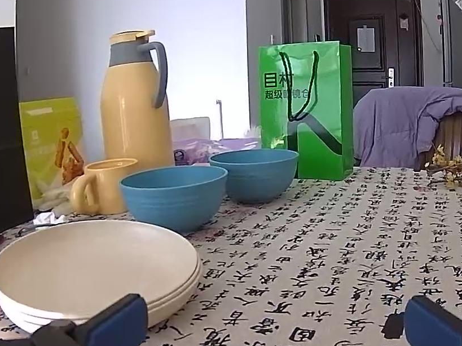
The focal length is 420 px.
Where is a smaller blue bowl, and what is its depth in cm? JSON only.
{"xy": [184, 196], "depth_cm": 49.9}
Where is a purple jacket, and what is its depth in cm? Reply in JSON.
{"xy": [396, 120], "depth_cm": 139.0}
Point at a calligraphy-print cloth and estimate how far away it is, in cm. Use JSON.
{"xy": [293, 319], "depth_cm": 33.7}
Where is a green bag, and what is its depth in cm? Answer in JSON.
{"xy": [306, 79], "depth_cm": 79.2}
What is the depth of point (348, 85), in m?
0.820
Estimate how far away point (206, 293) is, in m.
0.383
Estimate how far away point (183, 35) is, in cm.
310.8
